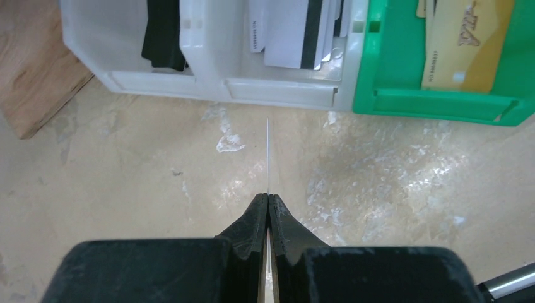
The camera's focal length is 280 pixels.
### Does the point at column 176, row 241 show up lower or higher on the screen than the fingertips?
lower

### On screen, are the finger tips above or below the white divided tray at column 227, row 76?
below

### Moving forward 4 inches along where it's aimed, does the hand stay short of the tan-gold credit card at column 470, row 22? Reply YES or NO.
YES

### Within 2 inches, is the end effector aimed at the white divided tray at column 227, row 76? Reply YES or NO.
YES

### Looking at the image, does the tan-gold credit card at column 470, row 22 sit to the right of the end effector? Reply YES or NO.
YES

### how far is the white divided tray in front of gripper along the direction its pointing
5.3 inches

